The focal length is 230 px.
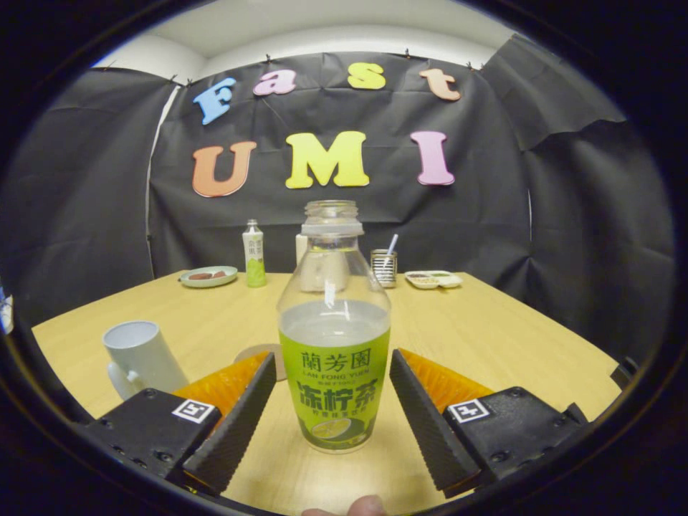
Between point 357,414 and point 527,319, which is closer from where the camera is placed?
point 357,414

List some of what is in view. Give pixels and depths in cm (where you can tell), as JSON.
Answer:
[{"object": "bottle", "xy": [334, 337], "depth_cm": 10.8}, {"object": "coaster", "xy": [252, 352]}, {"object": "white cup", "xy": [142, 357]}]

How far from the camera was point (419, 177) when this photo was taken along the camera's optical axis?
79.6 centimetres

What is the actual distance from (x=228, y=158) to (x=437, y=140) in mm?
882

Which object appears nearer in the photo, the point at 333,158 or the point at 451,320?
the point at 451,320

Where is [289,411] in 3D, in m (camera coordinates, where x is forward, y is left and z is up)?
(0.172, 0.052, -0.173)

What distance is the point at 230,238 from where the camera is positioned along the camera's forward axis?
854 mm

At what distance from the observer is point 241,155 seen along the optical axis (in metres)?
0.820

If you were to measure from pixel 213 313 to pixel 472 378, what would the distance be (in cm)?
46.8

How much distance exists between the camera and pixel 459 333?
322 mm

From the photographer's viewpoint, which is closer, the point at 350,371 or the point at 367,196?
the point at 350,371

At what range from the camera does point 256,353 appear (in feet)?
0.894

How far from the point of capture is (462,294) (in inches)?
19.81

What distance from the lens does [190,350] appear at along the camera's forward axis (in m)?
0.259

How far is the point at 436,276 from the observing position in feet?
2.010

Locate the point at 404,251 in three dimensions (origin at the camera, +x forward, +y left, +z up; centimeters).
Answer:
(84.3, -22.6, 3.0)

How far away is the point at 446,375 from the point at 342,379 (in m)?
0.057

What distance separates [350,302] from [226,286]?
60.3 centimetres
